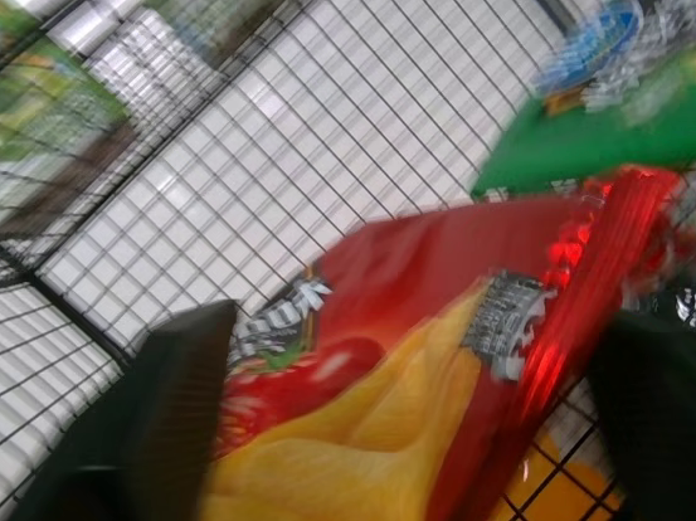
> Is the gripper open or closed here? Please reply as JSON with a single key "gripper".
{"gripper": "open"}
> please estimate depth for point (516,418)
6.9 cm
> What's nearer the camera in this picture, point (395,358) or point (627,360)?
point (627,360)
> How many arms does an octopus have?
An octopus has eight arms.
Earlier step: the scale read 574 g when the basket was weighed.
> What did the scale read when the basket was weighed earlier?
The scale read 574 g.
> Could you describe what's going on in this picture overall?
A shiny snack bag with pictures of tomatoes and potato chips on it sits between two dark gripper fingers. Around it is a black wire grid, with a green package at the upper right and white slatted surfaces behind. The image is blurred, as if something was moving.
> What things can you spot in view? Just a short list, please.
Red chip bag, green package, black wire grid, gripper fingers
